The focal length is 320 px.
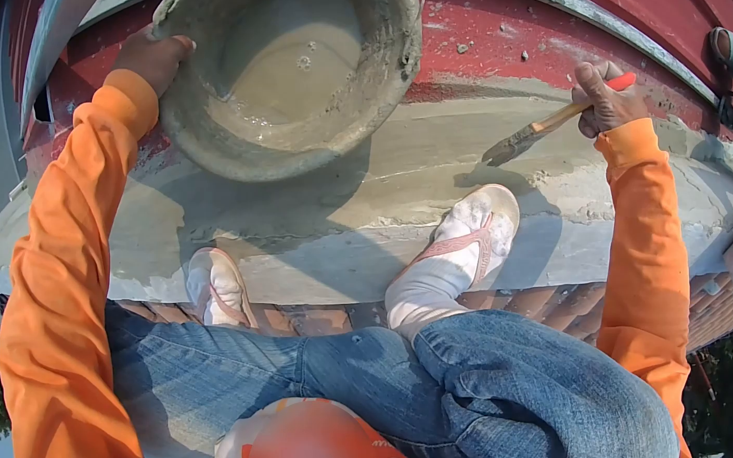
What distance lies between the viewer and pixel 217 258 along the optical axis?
1.432 ft

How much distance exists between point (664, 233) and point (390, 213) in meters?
0.324

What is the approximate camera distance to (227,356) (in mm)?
277

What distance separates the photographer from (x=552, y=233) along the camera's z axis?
0.404 meters

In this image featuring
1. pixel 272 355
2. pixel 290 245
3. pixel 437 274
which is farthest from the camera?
pixel 290 245

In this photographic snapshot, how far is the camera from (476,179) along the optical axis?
0.443 meters

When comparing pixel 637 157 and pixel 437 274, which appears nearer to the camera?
pixel 637 157

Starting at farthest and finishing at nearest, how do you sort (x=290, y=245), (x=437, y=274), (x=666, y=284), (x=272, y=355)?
(x=290, y=245) > (x=437, y=274) > (x=272, y=355) > (x=666, y=284)

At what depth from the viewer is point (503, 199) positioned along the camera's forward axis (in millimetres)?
374

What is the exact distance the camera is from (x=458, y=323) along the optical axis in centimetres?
26.1

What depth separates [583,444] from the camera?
89 mm

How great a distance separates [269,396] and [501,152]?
1.176ft

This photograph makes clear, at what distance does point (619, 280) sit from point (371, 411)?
279 millimetres

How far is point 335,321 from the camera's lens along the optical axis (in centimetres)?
76.5

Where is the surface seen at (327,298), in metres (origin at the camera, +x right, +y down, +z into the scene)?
(-0.065, 0.110, 0.511)

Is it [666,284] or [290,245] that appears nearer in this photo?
[666,284]

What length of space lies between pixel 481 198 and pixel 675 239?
0.228 metres

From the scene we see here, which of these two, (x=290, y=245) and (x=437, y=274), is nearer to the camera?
(x=437, y=274)

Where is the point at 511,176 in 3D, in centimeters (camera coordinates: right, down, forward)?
(21.4, -8.4, 44.4)

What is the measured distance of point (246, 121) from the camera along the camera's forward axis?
1.199ft

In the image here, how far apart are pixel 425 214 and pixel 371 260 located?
102 mm

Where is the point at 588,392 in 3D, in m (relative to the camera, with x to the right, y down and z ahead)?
(0.115, 0.084, 0.121)

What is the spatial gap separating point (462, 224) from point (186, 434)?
0.379 meters
